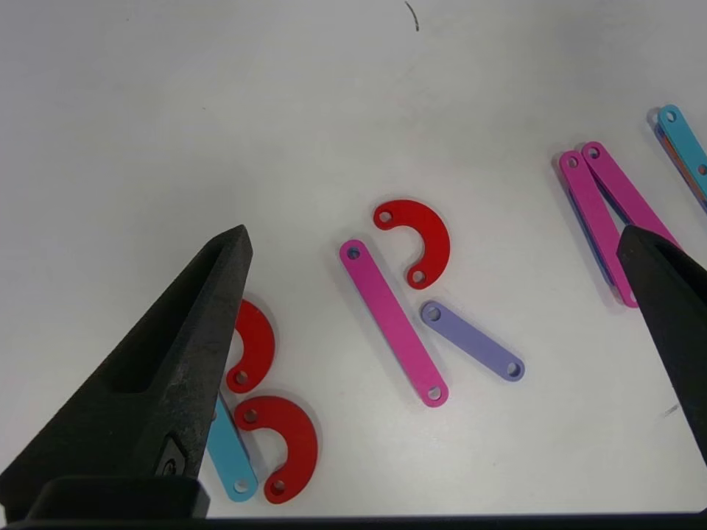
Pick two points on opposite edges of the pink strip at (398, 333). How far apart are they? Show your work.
Actual span ~ 13.2 cm
Edges: (346, 242), (440, 405)
Apparent span = sqrt((440 - 346)**2 + (405 - 242)**2) = 188 px
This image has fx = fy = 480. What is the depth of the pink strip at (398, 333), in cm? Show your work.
Distance = focal length * actual span / apparent span = 480 * 13.2 / 188 = 33.7 cm
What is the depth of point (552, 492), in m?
0.342
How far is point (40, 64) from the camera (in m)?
0.345
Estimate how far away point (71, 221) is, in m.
0.331
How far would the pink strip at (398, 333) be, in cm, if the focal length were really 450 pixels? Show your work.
Distance = focal length * actual span / apparent span = 450 * 13.2 / 188 = 31.6 cm
